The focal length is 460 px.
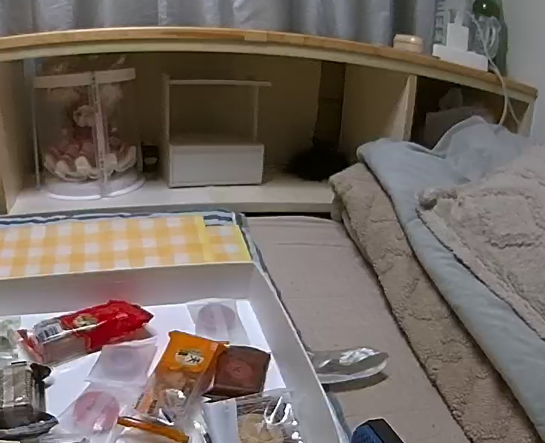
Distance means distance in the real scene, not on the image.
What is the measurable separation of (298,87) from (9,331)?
2.472 ft

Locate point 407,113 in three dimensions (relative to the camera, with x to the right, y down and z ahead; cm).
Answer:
(24.5, -19.2, 77.9)

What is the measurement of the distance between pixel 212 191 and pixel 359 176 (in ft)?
0.819

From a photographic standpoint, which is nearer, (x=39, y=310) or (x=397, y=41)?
(x=39, y=310)

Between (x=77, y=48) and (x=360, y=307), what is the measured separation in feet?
1.704

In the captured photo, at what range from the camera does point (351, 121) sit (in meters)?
0.966

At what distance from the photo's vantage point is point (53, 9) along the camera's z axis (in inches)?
31.02

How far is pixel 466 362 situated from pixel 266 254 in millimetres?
318

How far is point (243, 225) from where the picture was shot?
0.697 metres

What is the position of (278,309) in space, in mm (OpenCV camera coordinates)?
(7, 87, 456)

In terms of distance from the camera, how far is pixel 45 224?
0.597 metres

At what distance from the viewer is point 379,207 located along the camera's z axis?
0.647 m

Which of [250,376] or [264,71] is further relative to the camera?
[264,71]

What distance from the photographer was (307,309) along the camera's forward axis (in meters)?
0.561

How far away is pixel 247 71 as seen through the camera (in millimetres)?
885

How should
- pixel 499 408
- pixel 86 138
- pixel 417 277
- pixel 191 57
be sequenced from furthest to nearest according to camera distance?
pixel 191 57 → pixel 86 138 → pixel 417 277 → pixel 499 408

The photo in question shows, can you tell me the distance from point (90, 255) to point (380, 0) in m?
0.852

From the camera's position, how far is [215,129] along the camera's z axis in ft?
2.747

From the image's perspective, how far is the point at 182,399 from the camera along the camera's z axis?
0.352 meters

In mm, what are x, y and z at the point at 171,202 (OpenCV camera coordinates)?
(-160, -31, 724)

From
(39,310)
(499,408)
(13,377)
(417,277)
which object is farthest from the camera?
(417,277)

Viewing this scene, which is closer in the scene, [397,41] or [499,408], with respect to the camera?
[499,408]

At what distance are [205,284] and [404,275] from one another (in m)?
0.251
